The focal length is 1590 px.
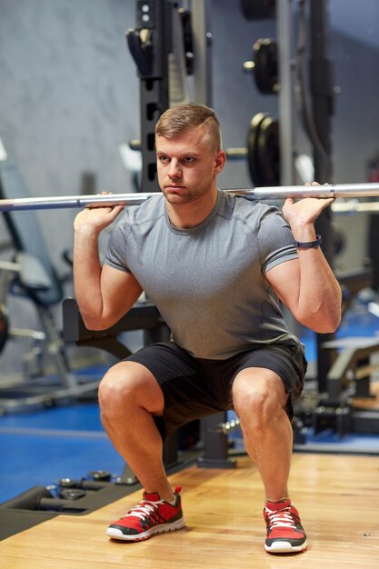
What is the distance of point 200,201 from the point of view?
13.6 feet

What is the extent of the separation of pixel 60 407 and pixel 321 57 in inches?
109

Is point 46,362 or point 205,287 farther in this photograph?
point 46,362

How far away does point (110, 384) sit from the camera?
4.20m

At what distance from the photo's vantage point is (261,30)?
52.1 feet

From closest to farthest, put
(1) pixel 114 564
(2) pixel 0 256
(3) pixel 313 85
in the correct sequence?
(1) pixel 114 564, (3) pixel 313 85, (2) pixel 0 256

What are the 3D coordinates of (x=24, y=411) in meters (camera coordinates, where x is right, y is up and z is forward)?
(-0.95, -0.73, 9.18)

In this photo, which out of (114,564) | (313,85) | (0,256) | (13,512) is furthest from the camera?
(0,256)

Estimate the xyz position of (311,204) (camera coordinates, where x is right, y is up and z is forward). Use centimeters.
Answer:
(30, 20, 391)

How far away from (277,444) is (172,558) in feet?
1.31

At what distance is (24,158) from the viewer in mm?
11293

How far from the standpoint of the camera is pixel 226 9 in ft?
50.2

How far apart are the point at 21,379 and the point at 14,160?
153 centimetres

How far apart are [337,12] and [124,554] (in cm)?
579

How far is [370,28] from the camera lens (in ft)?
29.4

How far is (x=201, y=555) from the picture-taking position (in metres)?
4.03

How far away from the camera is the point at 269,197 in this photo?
4.07m

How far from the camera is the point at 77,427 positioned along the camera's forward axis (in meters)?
8.32

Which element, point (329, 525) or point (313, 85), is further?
point (313, 85)

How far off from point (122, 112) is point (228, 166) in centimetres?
226

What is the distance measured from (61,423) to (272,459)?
4.72 meters

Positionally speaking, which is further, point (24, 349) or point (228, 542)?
point (24, 349)

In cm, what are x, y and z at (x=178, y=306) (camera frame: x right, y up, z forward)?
(-3, -6, 417)
